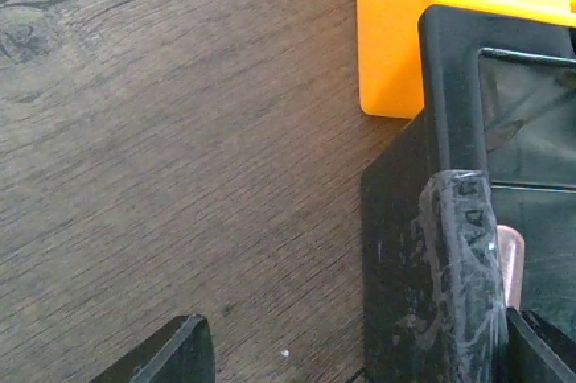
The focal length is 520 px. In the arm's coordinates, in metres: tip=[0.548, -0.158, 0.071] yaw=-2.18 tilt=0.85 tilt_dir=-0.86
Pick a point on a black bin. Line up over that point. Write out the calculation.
Black bin: pixel (493, 70)
Going straight down, the gripper lands at: (301, 350)
Error right in the picture ≈ 0.028 m
Error up in the picture ≈ 0.055 m
Picture right, in the arm's axes = (cos(yaw), sin(yaw)) = (cos(-2.18), sin(-2.18)) = (-0.572, -0.820)
Picture up, in the arm's axes = (-sin(yaw), cos(yaw)) = (0.820, -0.572)
Move = error right × picture right + error up × picture up = 0.028 × (-0.572, -0.820) + 0.055 × (0.820, -0.572) = (0.029, -0.054) m
Goal = tip + move = (0.548, -0.158) + (0.029, -0.054) = (0.577, -0.212) m
Length of the move = √(0.029² + (-0.054)²) = 0.061 m
Lined up to begin with (within 0.02 m)? 0.061 ≥ 0.02, so no
